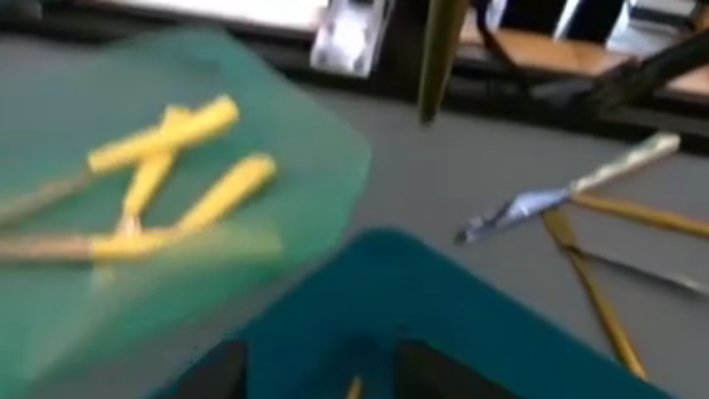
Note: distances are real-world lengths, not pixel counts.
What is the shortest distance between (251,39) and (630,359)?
1.295ft

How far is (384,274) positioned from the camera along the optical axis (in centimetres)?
31.7

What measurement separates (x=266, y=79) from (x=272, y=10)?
0.730 ft

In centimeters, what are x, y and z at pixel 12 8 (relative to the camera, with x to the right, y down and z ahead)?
(-29.9, -16.8, 52.1)

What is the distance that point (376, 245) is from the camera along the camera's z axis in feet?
1.010

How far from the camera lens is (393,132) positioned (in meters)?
0.496

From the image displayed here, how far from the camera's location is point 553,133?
1.737 feet

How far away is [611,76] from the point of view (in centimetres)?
52.2

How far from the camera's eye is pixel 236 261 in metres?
0.348

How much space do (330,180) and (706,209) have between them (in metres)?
0.289

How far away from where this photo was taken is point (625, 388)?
0.271 meters

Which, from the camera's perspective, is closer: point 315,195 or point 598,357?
point 598,357

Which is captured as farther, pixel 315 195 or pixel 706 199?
pixel 706 199

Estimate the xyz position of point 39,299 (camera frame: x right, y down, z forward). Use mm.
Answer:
(-169, 53, 310)

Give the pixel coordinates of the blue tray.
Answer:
(505, 384)

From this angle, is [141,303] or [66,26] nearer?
[141,303]

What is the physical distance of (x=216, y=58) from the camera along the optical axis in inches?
17.57

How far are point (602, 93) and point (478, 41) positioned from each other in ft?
0.371
